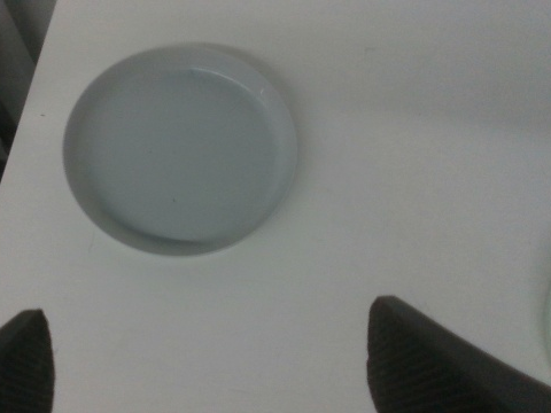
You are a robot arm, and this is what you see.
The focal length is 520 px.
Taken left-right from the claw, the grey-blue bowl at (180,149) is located 0.018 m left.
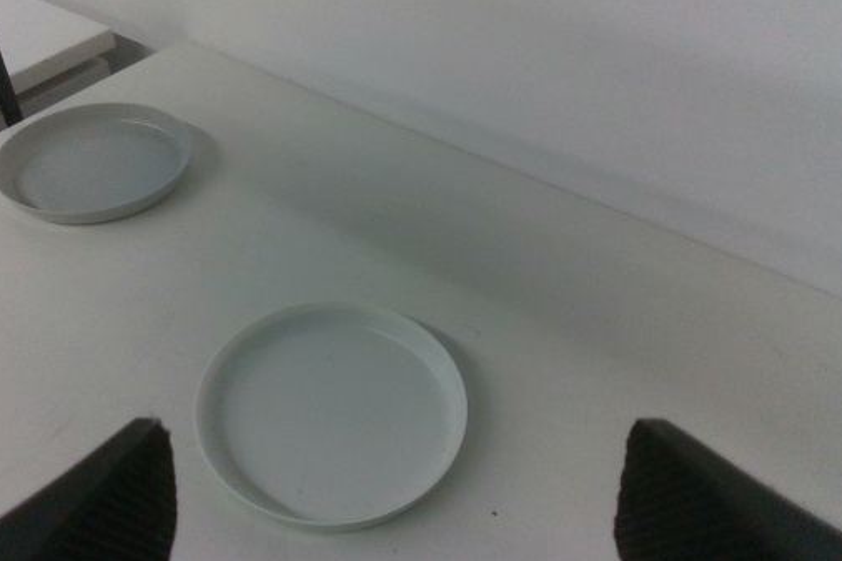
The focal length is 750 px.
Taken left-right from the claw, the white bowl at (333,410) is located 0.025 m left.
